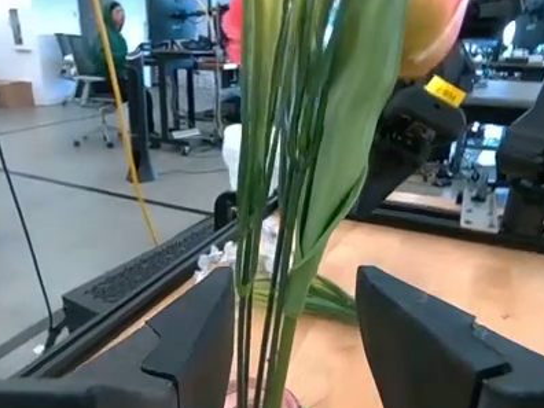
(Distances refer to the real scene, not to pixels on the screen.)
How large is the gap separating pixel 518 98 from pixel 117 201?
9.548 feet

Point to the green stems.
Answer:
[254,172]

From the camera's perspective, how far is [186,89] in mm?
4837

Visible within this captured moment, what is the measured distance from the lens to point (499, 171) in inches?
24.72

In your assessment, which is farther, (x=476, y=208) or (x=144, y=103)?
(x=144, y=103)

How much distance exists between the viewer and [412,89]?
16.14 inches

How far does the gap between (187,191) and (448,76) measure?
10.616 ft

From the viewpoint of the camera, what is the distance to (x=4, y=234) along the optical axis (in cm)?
276.0

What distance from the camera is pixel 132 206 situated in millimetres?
3291

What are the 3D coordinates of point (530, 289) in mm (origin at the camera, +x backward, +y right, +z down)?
(-536, 309, 102)

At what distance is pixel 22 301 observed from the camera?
206.7 centimetres

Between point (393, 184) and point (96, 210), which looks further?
point (96, 210)

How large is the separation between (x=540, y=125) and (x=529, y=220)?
0.430ft

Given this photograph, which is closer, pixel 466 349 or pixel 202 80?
pixel 466 349

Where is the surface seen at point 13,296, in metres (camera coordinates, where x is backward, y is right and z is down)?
(-2.103, -1.267, 0.450)

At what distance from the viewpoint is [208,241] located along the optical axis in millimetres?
591

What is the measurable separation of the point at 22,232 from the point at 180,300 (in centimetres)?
314.9

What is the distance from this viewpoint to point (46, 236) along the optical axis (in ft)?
8.998
